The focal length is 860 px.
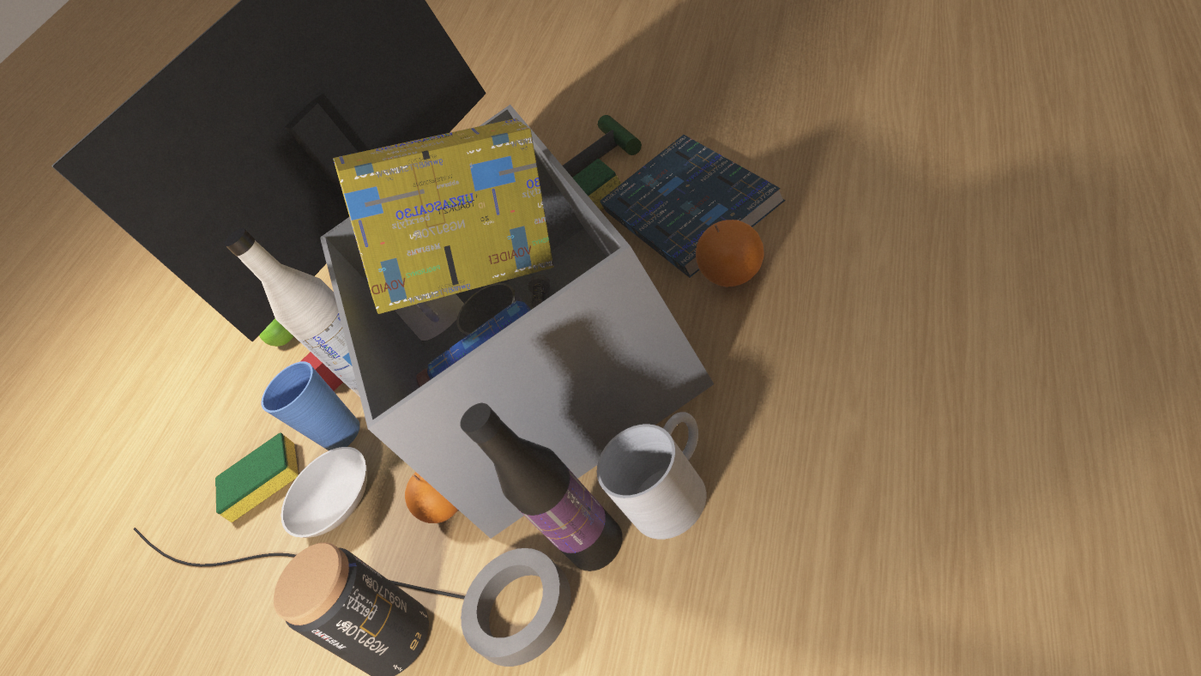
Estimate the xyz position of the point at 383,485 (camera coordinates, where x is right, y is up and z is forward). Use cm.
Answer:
(-27.5, -18.7, 108.7)

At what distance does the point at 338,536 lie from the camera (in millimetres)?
1064

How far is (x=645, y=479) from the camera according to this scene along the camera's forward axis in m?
0.896

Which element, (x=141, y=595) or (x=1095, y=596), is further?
(x=141, y=595)

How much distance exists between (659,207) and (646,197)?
3.6 cm

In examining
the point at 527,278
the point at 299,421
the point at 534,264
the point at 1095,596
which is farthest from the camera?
the point at 527,278

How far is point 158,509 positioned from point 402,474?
0.466m

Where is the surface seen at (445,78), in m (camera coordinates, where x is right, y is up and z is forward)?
(-0.257, 0.431, 1.425)

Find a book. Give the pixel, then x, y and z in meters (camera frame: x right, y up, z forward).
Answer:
(688, 200), at (0.117, 0.183, 1.141)

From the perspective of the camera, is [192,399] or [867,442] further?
[192,399]

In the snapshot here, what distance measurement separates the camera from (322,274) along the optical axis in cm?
152.0

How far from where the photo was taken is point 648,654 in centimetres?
77.5

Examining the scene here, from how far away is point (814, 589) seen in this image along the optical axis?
2.439ft

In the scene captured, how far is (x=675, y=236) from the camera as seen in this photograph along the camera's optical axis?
1.105 m

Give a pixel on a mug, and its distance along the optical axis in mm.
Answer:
[643, 467], 887 mm

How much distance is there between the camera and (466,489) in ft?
2.935

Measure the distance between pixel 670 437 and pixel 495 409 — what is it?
0.175 m

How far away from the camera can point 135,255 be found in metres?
2.003

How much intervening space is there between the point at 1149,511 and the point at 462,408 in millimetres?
587
